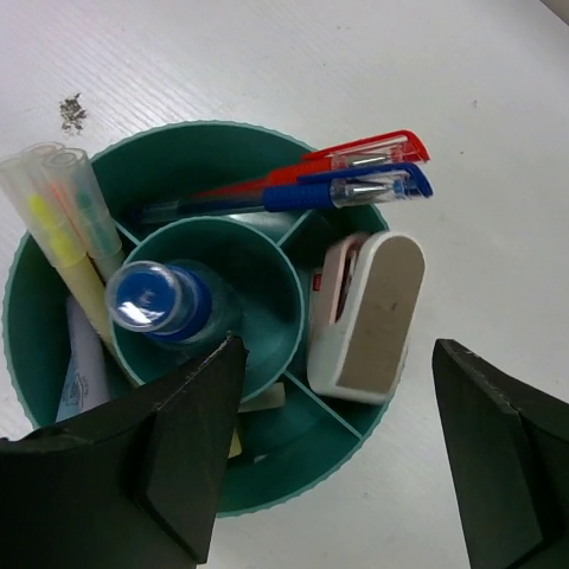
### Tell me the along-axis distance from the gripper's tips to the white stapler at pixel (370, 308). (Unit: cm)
About 2 cm

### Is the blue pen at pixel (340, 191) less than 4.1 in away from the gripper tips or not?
Yep

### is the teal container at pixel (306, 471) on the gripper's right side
Nope

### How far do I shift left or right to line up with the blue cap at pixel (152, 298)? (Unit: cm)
Left: 4 cm

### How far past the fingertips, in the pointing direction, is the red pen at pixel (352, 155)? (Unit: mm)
About 66 mm

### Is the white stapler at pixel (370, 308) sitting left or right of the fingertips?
Right

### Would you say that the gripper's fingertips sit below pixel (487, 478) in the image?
Nope

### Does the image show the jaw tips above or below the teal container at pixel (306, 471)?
Above

